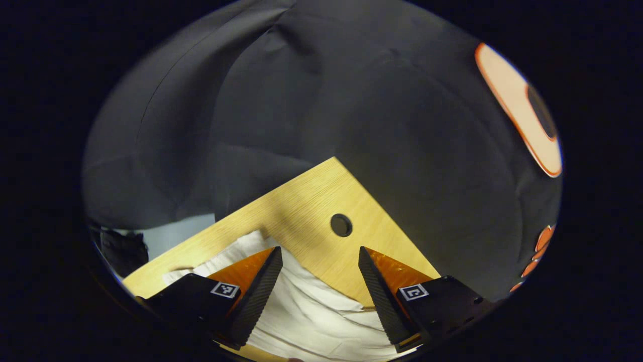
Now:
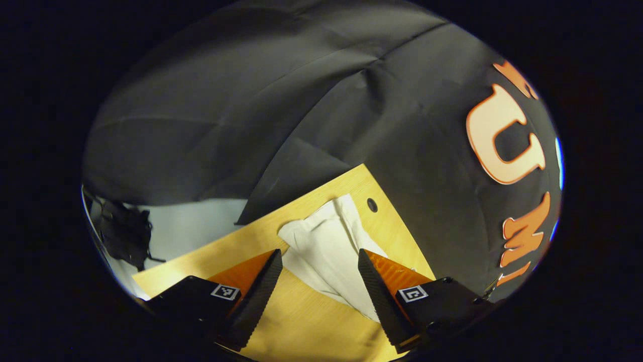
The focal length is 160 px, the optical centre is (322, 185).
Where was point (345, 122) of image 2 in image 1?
[276, 102]
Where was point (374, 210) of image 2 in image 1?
[348, 230]
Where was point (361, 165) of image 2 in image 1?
[331, 159]
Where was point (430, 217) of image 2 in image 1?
[444, 231]
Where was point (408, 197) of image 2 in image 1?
[406, 203]
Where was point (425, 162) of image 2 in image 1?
[425, 142]
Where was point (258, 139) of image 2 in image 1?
[185, 154]
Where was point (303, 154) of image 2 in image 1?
[243, 160]
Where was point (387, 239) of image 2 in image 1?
hidden
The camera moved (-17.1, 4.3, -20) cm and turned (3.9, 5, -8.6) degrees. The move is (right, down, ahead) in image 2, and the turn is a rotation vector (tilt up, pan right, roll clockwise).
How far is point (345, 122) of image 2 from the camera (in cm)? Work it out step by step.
Match in image 1: (276, 102)
Lens distortion: too large to triangulate
Depth by eye ≈ 49.6 cm
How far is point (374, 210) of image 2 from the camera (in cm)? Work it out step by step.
Match in image 1: (348, 230)
Lens distortion: too large to triangulate
Depth by eye ≈ 51.9 cm
